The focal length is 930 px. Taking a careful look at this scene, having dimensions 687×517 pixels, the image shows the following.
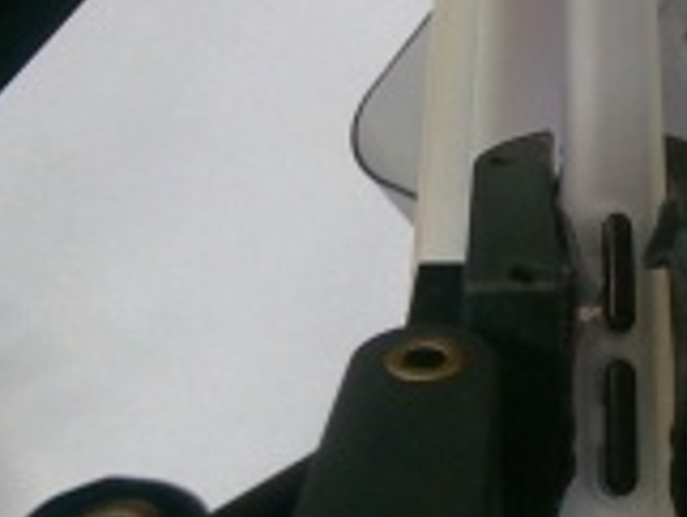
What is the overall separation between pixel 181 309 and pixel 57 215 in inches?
3.77

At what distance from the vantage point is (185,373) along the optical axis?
0.363m

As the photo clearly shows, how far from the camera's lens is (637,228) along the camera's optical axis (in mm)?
89

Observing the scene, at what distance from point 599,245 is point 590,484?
0.074ft

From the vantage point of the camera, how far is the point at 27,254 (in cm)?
43.5

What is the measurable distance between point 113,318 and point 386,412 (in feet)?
1.110

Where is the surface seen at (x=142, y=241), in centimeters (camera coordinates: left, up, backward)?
(8.1, 0.8, -40.6)

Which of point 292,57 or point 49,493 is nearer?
point 49,493

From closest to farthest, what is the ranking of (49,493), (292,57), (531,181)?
(531,181)
(49,493)
(292,57)

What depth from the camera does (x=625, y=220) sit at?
0.292 ft

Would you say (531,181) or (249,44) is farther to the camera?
(249,44)

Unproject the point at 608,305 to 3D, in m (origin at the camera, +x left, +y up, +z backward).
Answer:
(-0.025, -0.005, -0.087)

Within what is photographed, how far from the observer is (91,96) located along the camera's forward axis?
0.469 metres

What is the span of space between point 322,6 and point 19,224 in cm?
16.8

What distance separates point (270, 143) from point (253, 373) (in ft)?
0.338

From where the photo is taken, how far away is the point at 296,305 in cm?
35.4

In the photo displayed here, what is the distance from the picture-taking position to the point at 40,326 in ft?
1.346

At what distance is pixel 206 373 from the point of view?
358 millimetres

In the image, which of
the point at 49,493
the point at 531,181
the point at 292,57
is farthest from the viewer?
the point at 292,57

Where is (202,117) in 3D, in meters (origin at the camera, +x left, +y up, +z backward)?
(0.061, 0.064, -0.426)

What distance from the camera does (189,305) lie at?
0.378 meters

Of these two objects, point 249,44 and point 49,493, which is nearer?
point 49,493

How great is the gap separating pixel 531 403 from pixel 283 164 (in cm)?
31.8
